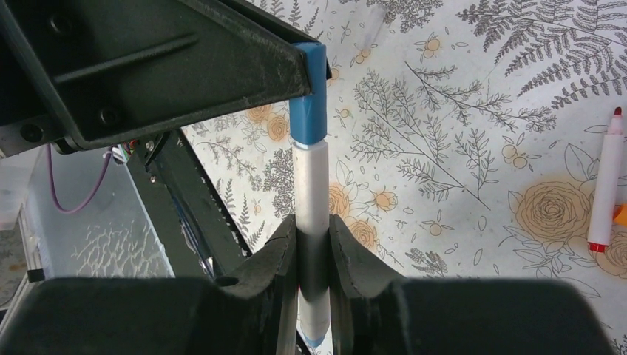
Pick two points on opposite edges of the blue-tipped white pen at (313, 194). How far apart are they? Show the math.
Physical size ≈ 1.2 cm
Opposite edges: (295, 194), (328, 194)
Size in the image = 328 − 295 = 33 px
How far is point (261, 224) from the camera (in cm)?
34.8
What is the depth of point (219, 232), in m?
0.383
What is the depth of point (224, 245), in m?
0.376
